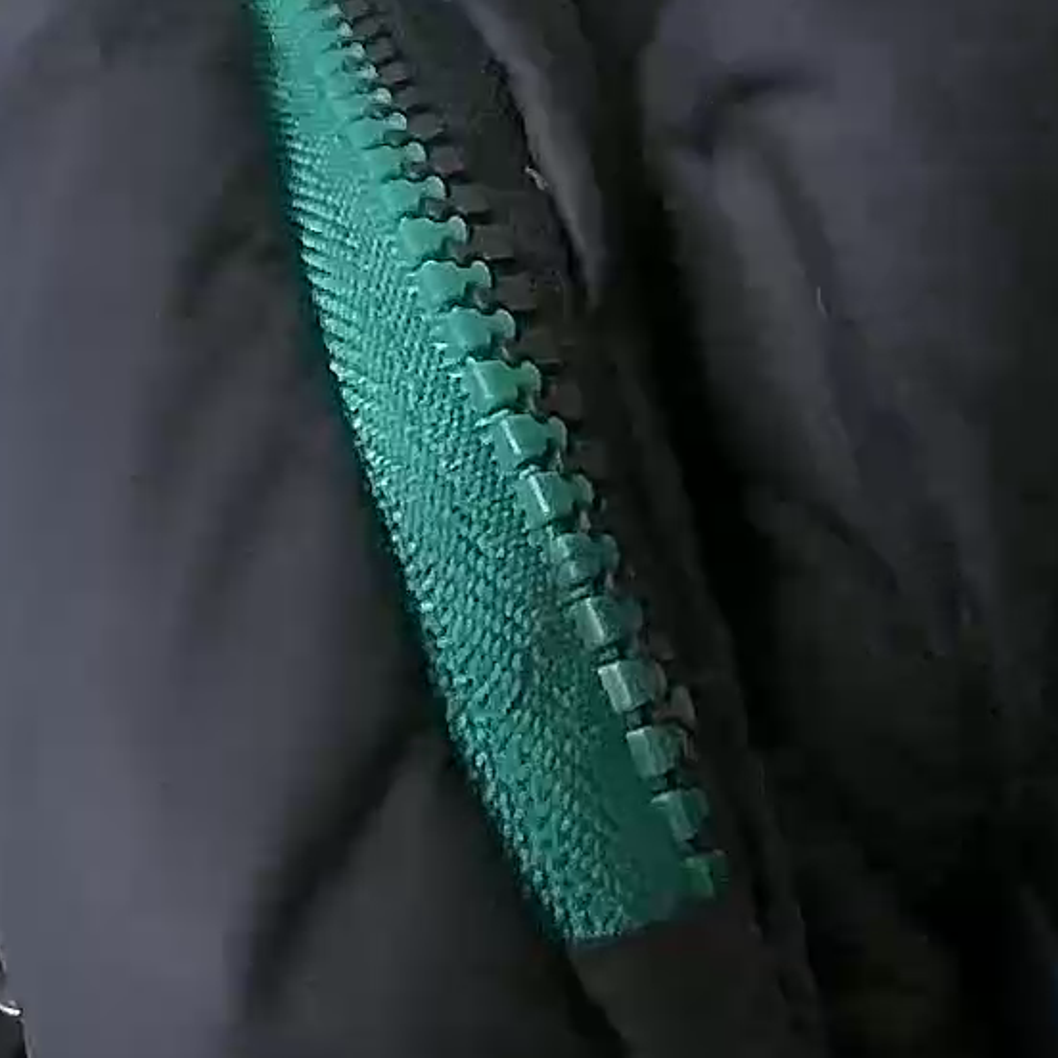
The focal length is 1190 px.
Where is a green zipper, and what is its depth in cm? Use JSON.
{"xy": [562, 710], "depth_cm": 6.8}
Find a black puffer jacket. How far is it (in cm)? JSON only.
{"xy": [871, 286], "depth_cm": 10.0}
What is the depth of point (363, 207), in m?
0.075
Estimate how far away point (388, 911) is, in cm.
6.1
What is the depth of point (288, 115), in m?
0.078
